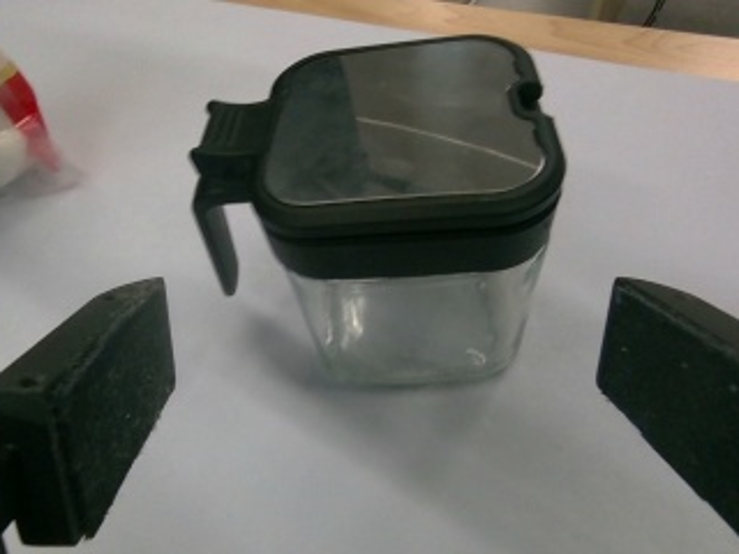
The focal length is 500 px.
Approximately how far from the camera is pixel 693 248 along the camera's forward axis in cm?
19.4

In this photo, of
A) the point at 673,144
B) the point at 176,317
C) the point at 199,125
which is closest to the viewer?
the point at 176,317

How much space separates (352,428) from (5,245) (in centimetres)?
20.5

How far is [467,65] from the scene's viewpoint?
0.135 metres

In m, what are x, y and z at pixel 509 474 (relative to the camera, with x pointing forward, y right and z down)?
(0.154, 0.042, 0.060)

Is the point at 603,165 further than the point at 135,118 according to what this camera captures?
No

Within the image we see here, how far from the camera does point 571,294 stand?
18.9 cm

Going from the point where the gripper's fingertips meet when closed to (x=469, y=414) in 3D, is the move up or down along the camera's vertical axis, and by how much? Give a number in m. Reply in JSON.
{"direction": "down", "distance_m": 0.039}

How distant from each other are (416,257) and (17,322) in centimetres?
19.5

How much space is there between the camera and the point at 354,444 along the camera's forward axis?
166mm

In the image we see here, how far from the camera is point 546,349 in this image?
17.7cm

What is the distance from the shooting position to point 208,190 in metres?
0.136

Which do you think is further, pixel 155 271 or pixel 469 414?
pixel 155 271

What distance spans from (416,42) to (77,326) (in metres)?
0.119

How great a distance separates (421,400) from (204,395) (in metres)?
0.079

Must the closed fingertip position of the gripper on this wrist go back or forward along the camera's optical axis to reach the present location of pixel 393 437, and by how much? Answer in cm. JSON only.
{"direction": "forward", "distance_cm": 5.3}

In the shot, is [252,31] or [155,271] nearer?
[155,271]

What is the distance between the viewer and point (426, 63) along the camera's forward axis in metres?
0.138

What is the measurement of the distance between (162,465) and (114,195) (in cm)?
15.4

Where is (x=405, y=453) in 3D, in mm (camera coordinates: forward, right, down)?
(162, 11, 57)

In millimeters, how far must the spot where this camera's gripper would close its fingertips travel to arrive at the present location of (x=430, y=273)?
15

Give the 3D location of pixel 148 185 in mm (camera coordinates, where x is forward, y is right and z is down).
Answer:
(258, -116, -48)

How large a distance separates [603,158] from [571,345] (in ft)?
0.324

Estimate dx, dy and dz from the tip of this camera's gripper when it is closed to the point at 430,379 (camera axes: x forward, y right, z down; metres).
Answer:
(0.060, 0.017, 0.029)

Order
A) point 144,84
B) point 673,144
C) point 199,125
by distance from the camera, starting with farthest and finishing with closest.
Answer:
point 144,84 > point 199,125 > point 673,144

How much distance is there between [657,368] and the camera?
0.081 m

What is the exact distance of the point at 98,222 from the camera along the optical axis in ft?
0.808
